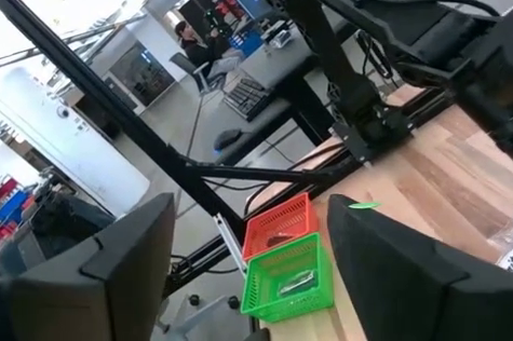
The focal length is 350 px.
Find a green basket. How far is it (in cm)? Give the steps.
Pixel: (300, 256)
Endpoints: (244, 291), (331, 267)
Size in pixels = √((331 - 244)² + (291 - 267)²) = 90 px
Real size ≈ 15.4 cm
Distance = focal length × real size / size in pixels = 350 × 15.4 / 90 = 59.9 cm
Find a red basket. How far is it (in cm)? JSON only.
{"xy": [286, 222], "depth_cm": 72.1}
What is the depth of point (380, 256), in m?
0.076
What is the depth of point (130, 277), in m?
0.068
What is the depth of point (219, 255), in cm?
83.6
